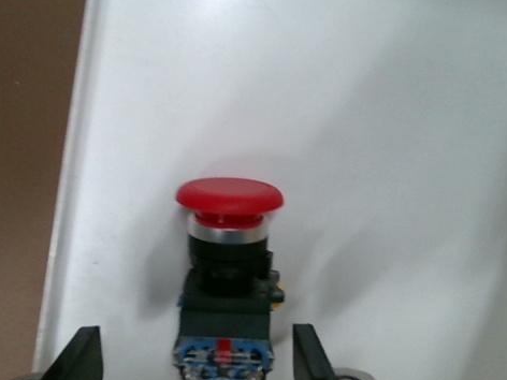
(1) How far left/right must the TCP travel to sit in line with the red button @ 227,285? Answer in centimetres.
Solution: 1.2 cm to the right
